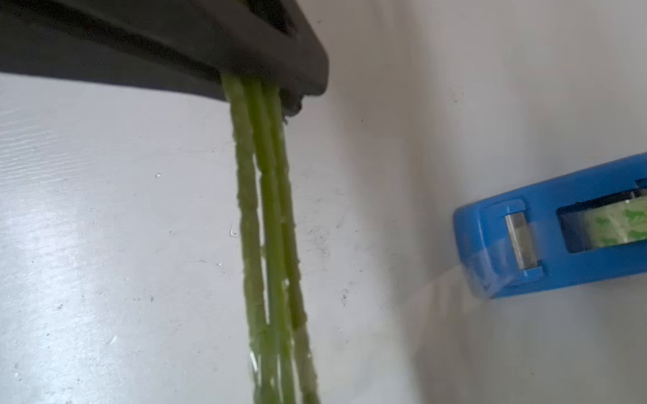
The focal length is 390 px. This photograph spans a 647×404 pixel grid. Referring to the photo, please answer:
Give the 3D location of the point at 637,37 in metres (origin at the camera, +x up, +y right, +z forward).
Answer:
(0.100, 0.206, 0.274)

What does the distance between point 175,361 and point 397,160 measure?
0.541 feet

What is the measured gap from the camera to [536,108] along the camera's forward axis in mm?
253

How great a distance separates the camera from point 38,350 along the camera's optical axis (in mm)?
193

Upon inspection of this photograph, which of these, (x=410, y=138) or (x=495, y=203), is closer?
(x=495, y=203)

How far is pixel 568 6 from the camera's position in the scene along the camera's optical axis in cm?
27.3

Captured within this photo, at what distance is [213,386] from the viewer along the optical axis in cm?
19.8

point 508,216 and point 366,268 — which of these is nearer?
point 508,216

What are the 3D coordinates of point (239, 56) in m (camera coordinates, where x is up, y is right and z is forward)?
(0.030, -0.019, 0.089)

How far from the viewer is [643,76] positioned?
10.51 inches

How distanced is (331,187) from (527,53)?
15.2cm

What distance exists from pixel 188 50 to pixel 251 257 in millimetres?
43

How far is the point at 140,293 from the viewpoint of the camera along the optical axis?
0.672 ft

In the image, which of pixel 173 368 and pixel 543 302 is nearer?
pixel 173 368

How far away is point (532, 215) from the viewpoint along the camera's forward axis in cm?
20.1

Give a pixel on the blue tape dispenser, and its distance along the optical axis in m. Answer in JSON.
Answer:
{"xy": [613, 264], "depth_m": 0.191}

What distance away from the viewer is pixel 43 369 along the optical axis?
191mm

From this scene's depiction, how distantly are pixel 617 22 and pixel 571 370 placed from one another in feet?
0.699
